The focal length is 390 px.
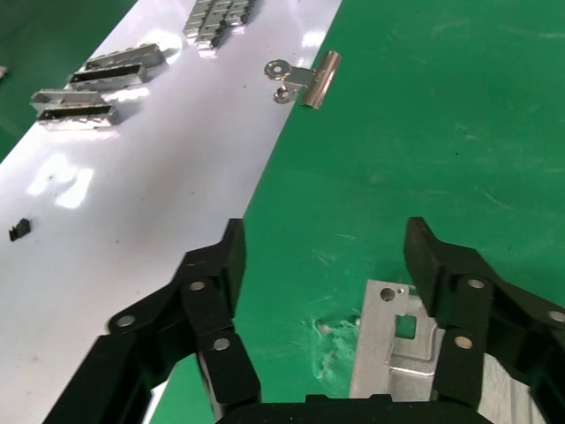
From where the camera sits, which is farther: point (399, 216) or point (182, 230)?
point (182, 230)

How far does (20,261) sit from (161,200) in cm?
17.3

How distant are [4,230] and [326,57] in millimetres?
433

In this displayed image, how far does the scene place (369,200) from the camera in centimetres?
29.5

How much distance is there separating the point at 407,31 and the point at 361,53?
5.4 cm

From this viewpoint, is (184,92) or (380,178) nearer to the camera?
(380,178)

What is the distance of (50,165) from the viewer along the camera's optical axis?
1.752ft

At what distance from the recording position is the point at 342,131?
1.094 feet

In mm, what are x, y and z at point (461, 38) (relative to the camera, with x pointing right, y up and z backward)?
(172, 167, -362)

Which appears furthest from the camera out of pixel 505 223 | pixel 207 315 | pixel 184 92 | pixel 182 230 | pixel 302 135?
pixel 184 92

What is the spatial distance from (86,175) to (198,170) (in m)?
0.16

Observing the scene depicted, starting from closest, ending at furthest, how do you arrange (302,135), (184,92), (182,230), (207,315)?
(207,315), (302,135), (182,230), (184,92)

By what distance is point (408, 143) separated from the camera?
313 millimetres

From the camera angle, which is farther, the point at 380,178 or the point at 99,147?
the point at 99,147

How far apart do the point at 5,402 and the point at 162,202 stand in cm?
24.0

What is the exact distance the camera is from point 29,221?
1.580 feet

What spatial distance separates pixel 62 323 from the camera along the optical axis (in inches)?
15.53

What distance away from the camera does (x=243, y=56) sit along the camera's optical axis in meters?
0.59

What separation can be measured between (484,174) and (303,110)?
0.16 m

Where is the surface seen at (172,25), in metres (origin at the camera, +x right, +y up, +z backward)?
(-0.189, 0.322, -0.671)

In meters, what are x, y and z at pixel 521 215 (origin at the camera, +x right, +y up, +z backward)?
(0.169, -0.002, -0.264)

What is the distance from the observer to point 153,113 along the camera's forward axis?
1.817 ft

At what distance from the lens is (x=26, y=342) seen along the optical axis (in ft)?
1.28
